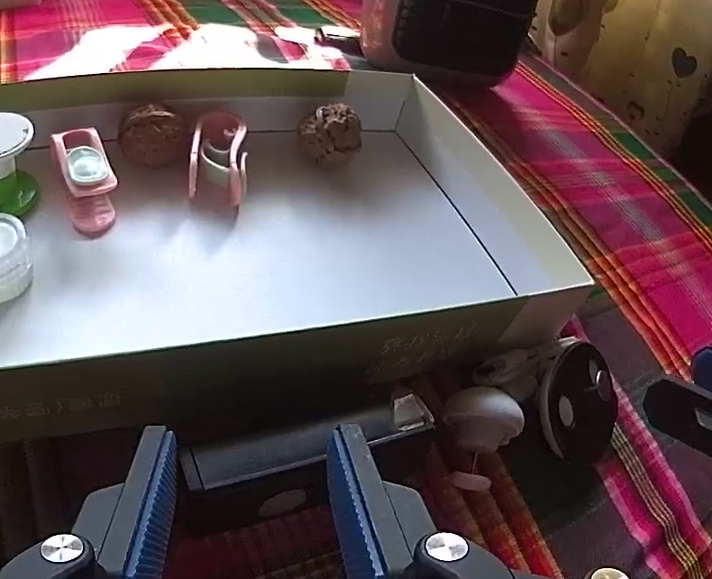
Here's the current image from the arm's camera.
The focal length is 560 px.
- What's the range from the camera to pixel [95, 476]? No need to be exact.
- approx. 0.13m
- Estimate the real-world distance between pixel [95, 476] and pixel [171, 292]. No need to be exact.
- approx. 0.07m
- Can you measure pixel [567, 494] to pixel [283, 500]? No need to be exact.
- approx. 0.10m
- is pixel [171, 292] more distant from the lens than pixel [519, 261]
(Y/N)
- N
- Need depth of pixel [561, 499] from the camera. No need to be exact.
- approx. 0.17m
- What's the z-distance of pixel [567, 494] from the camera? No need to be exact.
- approx. 0.17m
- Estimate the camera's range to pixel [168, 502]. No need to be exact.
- approx. 0.10m
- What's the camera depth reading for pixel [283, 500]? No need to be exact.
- approx. 0.13m
